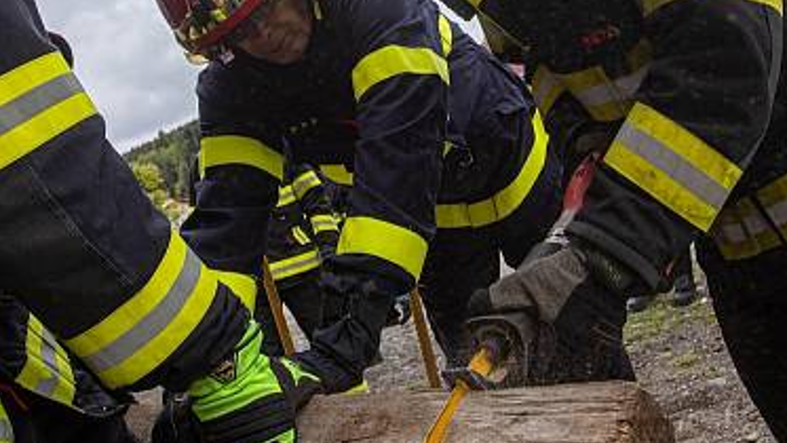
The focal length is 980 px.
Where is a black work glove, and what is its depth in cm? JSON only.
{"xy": [553, 315], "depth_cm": 106.1}
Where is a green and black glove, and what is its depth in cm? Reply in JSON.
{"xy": [254, 422], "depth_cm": 115.3}
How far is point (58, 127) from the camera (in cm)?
98.9
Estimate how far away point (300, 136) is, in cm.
202.5
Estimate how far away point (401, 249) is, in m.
1.635
